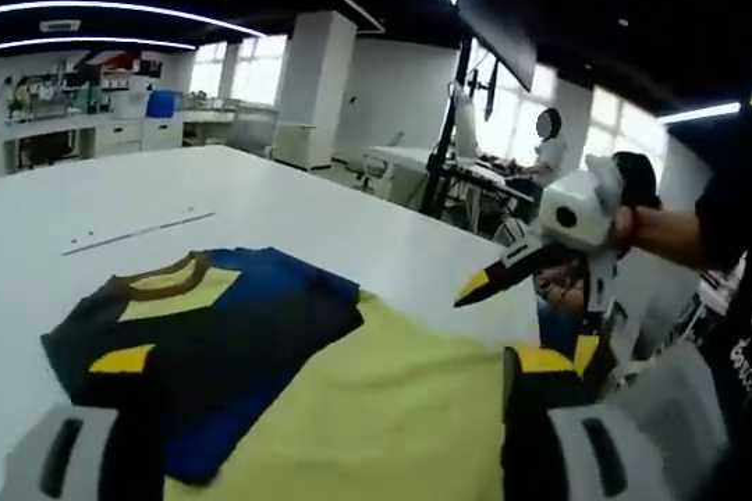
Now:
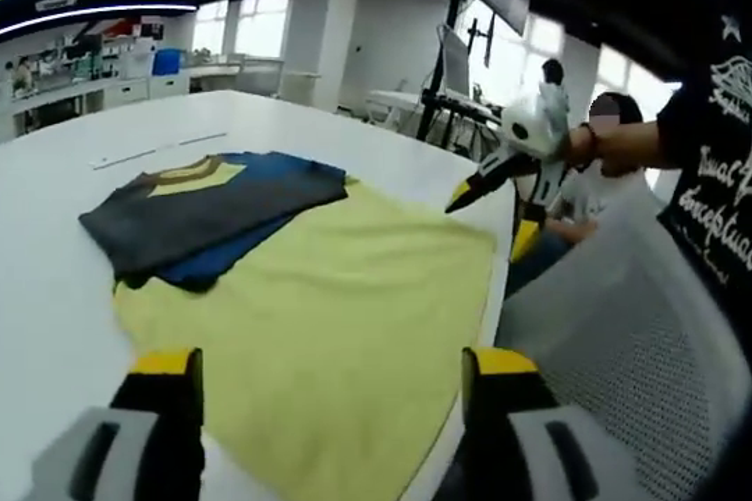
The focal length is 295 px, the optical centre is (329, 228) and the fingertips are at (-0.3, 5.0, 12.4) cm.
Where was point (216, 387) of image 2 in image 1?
out of view
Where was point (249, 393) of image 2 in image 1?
out of view
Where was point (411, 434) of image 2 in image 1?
out of view
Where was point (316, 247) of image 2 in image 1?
[330, 410]
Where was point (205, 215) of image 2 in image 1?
[191, 360]
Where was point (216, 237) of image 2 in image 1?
[209, 401]
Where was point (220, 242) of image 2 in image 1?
[215, 410]
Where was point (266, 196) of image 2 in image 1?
[266, 332]
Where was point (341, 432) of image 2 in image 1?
out of view
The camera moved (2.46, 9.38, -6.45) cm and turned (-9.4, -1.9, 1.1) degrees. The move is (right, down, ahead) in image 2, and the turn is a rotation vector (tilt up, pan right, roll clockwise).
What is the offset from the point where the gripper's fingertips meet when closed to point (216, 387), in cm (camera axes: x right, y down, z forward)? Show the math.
Same point in image 1: out of view, so can't triangulate
Depth by eye ~ 15.0 cm
Right of the camera ~ -6.9 cm
Down from the camera ~ 9.6 cm
Offset = (right, down, depth) - fingertips = (-6.9, 9.6, 15.0) - (-0.3, 5.0, 12.4) = (-6.6, 4.6, 2.6) cm
Between the fingers? no
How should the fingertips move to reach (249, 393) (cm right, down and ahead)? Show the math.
Same point in image 1: out of view, so can't triangulate
Depth by eye ~ 15.1 cm
Right of the camera ~ -4.8 cm
Down from the camera ~ 9.8 cm
Offset = (right, down, depth) - fingertips = (-4.8, 9.8, 15.1) - (-0.3, 5.0, 12.4) = (-4.5, 4.8, 2.7) cm
Between the fingers? no
